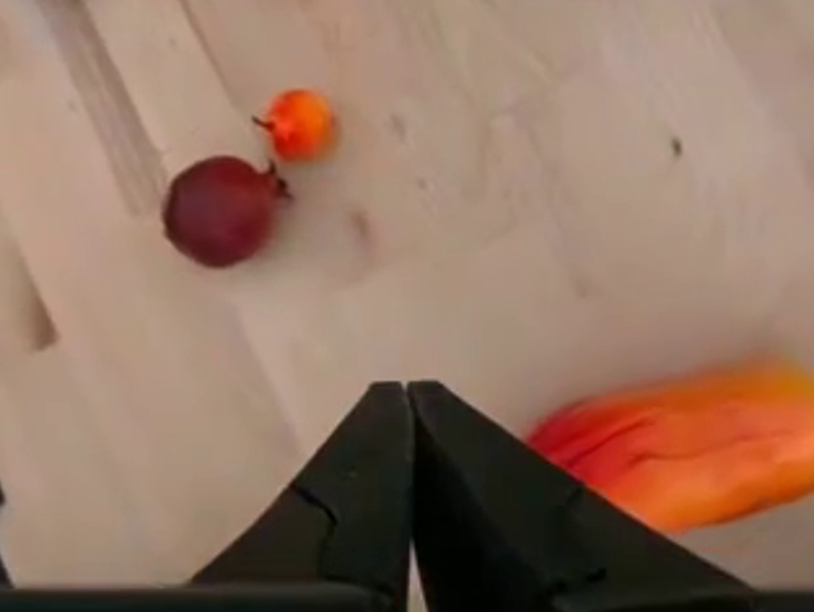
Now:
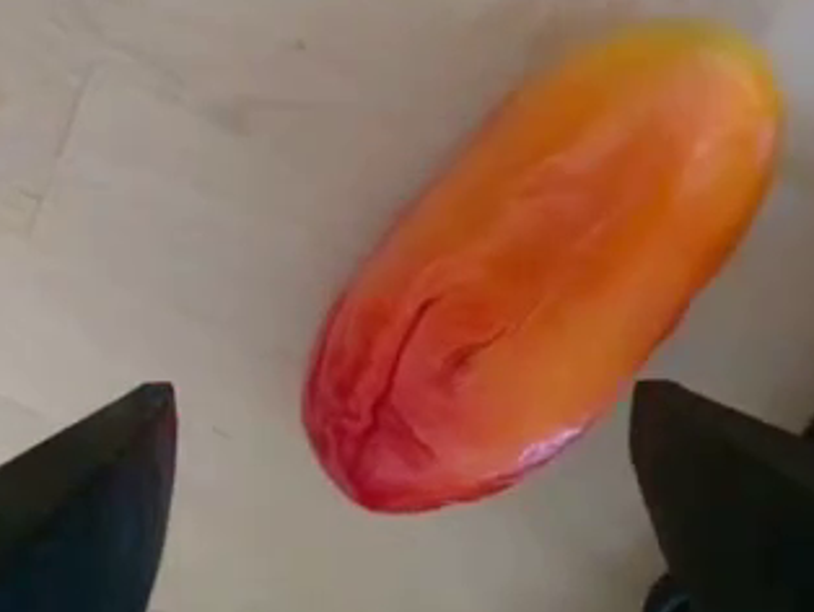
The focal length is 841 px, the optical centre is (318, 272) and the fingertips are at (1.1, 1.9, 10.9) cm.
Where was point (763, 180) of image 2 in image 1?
out of view
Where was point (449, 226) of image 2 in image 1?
[672, 399]
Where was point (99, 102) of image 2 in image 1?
[523, 235]
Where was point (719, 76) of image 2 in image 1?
out of view
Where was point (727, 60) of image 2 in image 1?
out of view
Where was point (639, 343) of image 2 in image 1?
[725, 510]
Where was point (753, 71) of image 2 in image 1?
out of view
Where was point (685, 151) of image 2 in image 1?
[800, 439]
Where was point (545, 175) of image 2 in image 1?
[732, 407]
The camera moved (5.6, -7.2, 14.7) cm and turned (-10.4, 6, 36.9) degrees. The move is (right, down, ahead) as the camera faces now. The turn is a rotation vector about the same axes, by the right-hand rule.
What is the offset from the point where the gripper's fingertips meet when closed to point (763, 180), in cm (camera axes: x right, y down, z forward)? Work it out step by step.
Match in image 1: out of view, so can't triangulate
Depth by eye ≈ 15.0 cm
Right of the camera = (x − centre x) × depth ÷ focal length = (763 − 318) × 15.0 ÷ 841 = 7.9 cm
Down from the camera = (y − centre y) × depth ÷ focal length = (180 − 272) × 15.0 ÷ 841 = -1.6 cm
Offset = (right, down, depth) − fingertips = (7.9, -1.6, 15.0) − (1.1, 1.9, 10.9) = (6.8, -3.5, 4.1) cm
Would the fingertips close on that exact spot? no
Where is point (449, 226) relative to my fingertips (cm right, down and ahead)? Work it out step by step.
Match in image 1: (672, 399)
Lens distortion: small
Without the rotation = (672, 399) rotated by (10.4, -6, -36.9) degrees = (539, 49)
Shift in y = 49 − 226 = -177 px
Pixels from centre = 49 − 272 = -223 px
Depth = (focal length × move down − pixels from centre × move ahead) ÷ shift = (841 × (-7.2) − (-223) × 14.7) ÷ (-177) = (-6055.2 − (-3278.1)) ÷ (-177) = -2777.1 ÷ (-177) = 15.7 cm
Right of the camera = (x − centre x) × depth ÷ focal length = (449 − 318) × 15.7 ÷ 841 = 2.4 cm
Down from the camera = (y − centre y) × depth ÷ focal length = (226 − 272) × 15.7 ÷ 841 = -0.9 cm
Offset = (right, down, depth) − fingertips = (2.4, -0.9, 15.7) − (1.1, 1.9, 10.9) = (1.3, -2.8, 4.8) cm
Would the fingertips close on that exact spot? no
